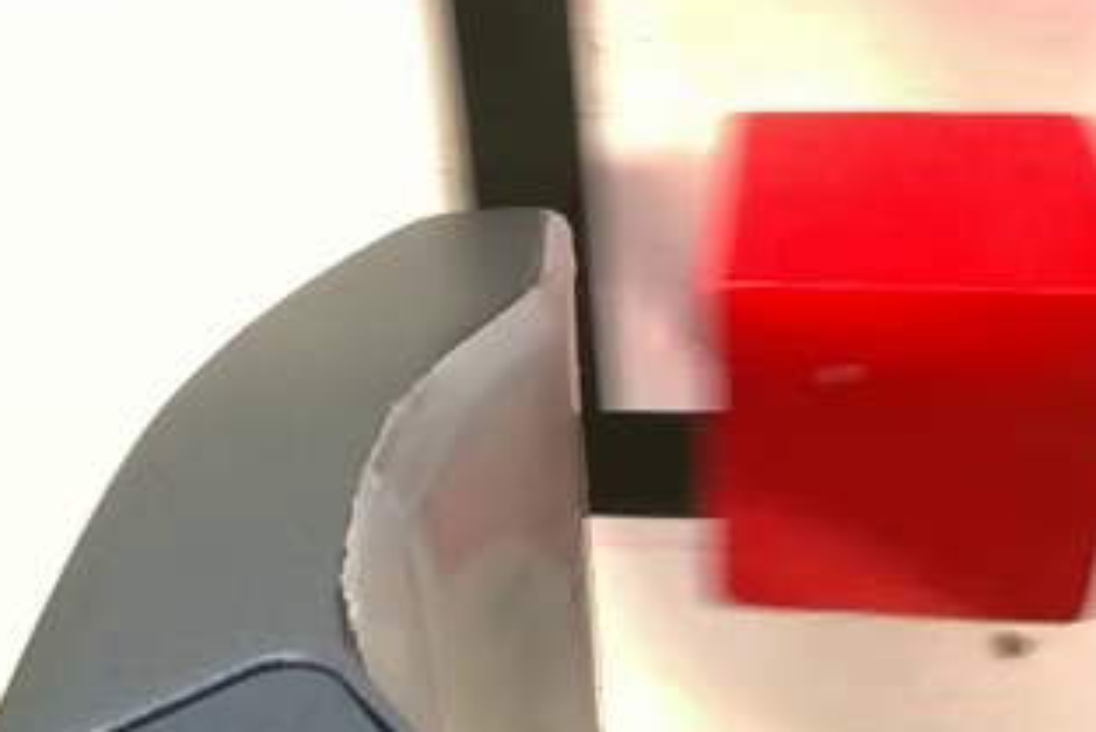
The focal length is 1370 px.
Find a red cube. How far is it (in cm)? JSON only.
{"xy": [936, 281], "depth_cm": 12.7}
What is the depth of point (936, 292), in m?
0.126
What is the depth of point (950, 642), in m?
0.199
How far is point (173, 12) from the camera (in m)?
0.165
